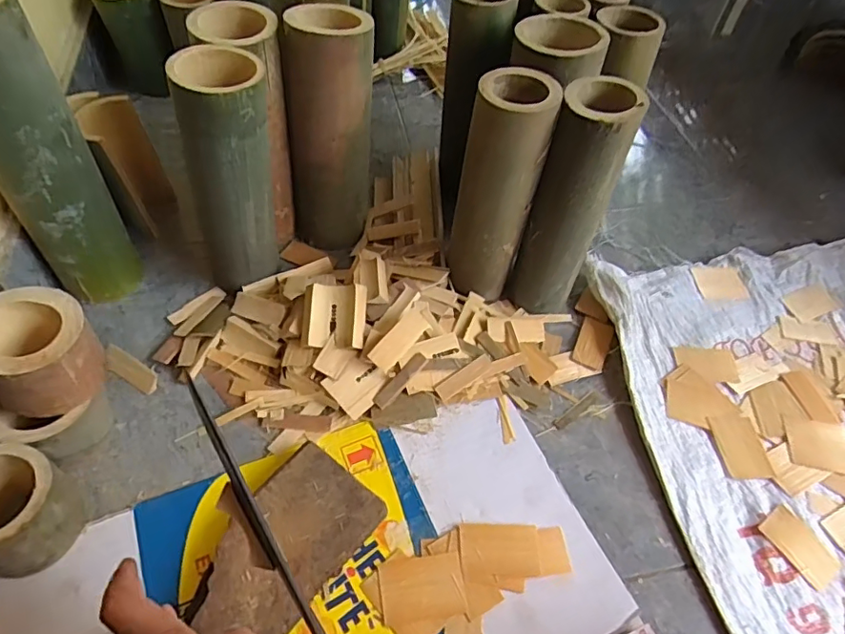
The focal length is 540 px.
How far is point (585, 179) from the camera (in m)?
0.575
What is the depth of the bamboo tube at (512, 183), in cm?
60.5
